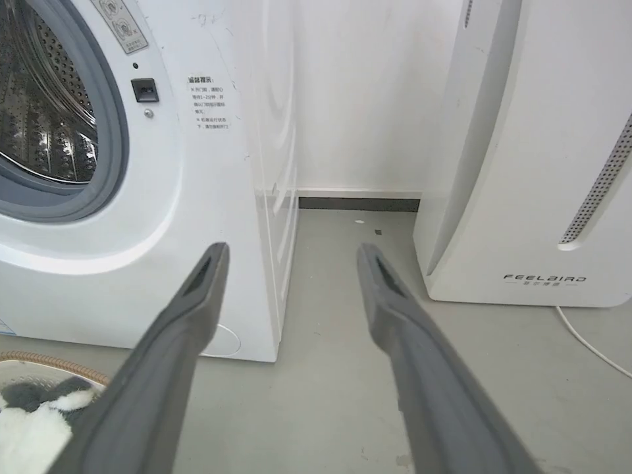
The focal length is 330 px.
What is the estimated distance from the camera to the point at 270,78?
41.6 cm

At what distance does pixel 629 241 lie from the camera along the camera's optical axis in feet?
1.820

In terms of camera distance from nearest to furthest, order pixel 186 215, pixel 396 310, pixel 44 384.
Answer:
pixel 396 310
pixel 186 215
pixel 44 384

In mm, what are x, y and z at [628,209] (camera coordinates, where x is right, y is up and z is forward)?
(468, 42, 510)

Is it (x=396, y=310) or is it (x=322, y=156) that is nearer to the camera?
(x=396, y=310)

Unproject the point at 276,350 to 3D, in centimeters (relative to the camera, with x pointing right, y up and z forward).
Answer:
(-7.0, -19.5, 55.2)

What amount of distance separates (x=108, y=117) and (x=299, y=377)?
0.496 m

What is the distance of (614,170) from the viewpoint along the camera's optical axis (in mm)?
477

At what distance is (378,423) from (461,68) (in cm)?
57.4

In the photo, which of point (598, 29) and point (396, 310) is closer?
point (396, 310)

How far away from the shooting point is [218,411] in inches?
20.79

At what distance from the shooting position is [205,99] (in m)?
0.279

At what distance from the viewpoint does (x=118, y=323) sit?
0.521 metres

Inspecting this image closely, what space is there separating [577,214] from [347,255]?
45.6 cm

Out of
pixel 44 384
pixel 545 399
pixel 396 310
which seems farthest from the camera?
pixel 545 399

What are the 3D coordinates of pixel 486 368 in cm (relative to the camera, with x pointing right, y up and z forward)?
(30.3, -23.5, 60.3)

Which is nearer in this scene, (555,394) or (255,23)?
(255,23)

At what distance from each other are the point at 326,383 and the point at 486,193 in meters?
0.407

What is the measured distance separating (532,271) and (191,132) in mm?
622

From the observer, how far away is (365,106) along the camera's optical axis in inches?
31.06

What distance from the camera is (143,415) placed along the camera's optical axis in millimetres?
56

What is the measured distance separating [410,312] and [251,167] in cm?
27.0

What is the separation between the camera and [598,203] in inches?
20.53
